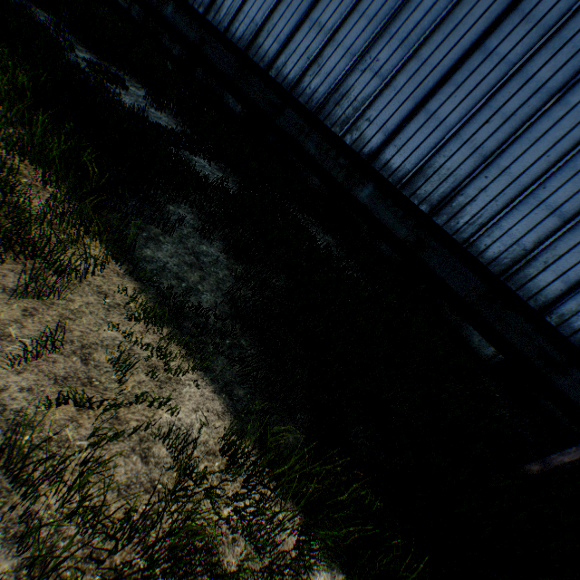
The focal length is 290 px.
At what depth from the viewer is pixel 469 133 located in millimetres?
9141

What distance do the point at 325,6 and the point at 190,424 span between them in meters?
14.3

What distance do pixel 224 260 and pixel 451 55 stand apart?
1035 cm

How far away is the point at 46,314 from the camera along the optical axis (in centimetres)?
264

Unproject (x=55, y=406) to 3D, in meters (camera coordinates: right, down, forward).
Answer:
(-1.80, 0.89, 2.23)

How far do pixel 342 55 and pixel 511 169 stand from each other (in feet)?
23.2

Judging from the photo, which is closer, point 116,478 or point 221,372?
point 116,478

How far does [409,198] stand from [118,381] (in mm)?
9728

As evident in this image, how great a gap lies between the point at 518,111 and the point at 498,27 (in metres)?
2.65

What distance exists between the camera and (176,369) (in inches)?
113

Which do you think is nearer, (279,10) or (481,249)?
(481,249)

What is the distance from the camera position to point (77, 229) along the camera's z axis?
3191mm

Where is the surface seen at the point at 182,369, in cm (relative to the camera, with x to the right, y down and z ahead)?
(-114, 84, 307)

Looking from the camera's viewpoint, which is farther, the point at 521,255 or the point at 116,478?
the point at 521,255

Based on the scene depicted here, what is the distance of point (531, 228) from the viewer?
863cm

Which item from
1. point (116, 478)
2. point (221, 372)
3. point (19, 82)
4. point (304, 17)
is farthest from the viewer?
point (304, 17)

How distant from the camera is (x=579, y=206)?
8.21 metres

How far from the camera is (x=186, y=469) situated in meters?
2.34

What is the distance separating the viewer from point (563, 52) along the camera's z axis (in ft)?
27.1

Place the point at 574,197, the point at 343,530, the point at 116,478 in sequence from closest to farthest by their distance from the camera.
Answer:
1. the point at 116,478
2. the point at 343,530
3. the point at 574,197

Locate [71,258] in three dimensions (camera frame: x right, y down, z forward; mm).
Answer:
(-2173, -310, 2879)

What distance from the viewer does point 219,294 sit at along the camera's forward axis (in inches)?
167

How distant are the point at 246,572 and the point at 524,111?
12.2m
